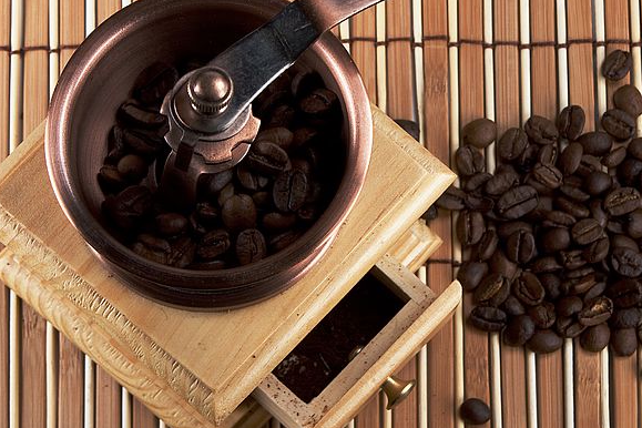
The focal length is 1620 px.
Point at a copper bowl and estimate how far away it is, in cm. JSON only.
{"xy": [113, 83], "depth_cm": 43.3}
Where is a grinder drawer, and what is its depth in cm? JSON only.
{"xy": [364, 373], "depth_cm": 46.4}
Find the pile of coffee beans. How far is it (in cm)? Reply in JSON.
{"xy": [593, 228], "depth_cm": 52.1}
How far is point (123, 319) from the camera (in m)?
0.44
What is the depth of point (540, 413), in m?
0.54
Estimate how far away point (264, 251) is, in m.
0.42
